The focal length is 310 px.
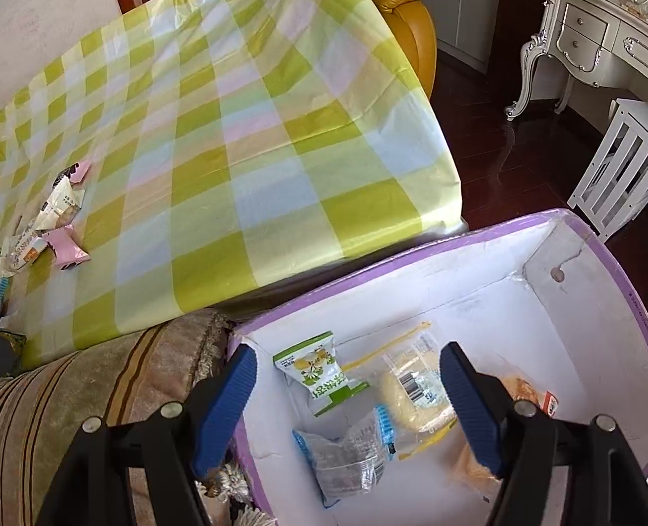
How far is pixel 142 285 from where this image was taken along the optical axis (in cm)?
19.4

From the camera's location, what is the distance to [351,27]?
0.728 feet

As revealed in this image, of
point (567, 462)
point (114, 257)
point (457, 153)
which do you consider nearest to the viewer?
point (567, 462)

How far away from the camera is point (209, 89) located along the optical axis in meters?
0.331

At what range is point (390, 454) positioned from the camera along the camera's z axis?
0.217m

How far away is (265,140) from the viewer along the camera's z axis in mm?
254

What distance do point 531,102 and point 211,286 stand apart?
1735 mm

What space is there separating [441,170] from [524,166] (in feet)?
3.728

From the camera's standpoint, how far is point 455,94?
1.332m

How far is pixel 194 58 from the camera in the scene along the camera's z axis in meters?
0.378

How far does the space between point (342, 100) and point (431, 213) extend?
144 mm

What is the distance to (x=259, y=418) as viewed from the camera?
0.196 metres

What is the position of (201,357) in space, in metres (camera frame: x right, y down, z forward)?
(-0.082, 0.062, 0.186)

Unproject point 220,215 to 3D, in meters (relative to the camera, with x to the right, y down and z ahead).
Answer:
(-0.077, -0.035, 0.215)

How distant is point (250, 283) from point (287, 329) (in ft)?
0.186

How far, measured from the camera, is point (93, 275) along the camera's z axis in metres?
0.208

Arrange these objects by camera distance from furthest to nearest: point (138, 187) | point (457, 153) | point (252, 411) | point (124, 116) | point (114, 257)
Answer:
point (457, 153) → point (124, 116) → point (138, 187) → point (114, 257) → point (252, 411)

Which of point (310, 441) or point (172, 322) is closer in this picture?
point (172, 322)

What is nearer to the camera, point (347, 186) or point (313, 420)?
point (347, 186)

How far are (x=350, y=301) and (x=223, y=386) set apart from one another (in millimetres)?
149

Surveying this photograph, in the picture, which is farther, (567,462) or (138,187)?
(138,187)

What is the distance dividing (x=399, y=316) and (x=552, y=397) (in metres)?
0.169

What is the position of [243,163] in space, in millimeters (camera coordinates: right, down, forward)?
(-68, -83, 241)
